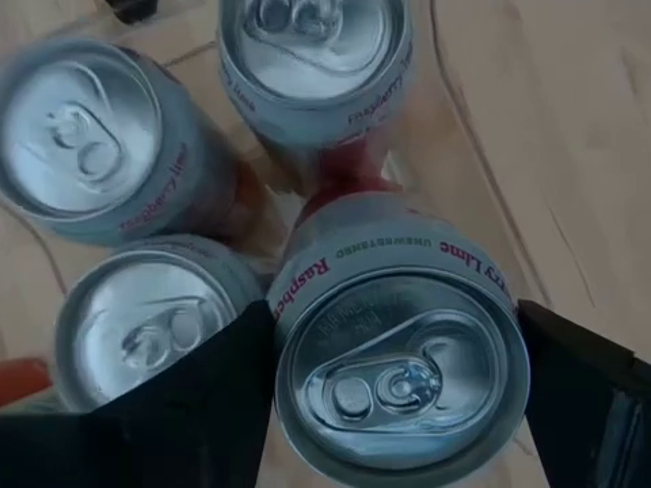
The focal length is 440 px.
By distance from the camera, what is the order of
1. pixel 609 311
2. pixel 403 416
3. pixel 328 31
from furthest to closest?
1. pixel 609 311
2. pixel 328 31
3. pixel 403 416

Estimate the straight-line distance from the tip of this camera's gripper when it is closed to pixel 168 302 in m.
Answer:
0.06

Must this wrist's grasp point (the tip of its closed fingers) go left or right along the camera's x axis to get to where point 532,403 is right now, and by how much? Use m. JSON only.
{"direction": "right", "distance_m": 0.027}

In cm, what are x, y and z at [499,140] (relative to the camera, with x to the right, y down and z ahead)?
(9.8, -5.8, 24.3)

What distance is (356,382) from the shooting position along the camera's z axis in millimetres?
87

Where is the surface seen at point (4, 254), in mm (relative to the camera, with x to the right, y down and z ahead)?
(-185, 6, 258)

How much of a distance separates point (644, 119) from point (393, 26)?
0.20 meters

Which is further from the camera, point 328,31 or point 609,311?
point 609,311

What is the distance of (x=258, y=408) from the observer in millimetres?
83

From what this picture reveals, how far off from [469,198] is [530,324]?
0.17 m

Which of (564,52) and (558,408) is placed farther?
(564,52)

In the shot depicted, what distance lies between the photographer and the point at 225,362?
0.240 ft

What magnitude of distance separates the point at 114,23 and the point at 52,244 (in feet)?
0.44

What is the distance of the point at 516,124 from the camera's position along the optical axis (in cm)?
24.3

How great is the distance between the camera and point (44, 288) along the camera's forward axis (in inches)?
10.04

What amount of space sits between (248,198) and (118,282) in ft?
0.42

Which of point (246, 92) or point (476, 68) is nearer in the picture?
point (246, 92)

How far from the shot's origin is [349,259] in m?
0.09

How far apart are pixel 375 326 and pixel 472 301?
0.064 ft

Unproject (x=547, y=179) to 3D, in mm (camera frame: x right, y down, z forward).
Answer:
(124, -36, 240)

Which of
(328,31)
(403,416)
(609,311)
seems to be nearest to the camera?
(403,416)

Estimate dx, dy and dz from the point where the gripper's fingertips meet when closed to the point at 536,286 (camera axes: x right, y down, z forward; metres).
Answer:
(0.102, 0.003, 0.128)

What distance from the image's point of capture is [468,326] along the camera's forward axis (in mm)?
84

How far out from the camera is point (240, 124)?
254 millimetres

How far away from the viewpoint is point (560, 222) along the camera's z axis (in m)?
0.24

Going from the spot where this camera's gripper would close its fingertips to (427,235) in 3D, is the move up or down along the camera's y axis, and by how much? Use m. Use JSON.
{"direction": "up", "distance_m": 0.022}

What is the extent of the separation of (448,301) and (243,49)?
9.2 centimetres
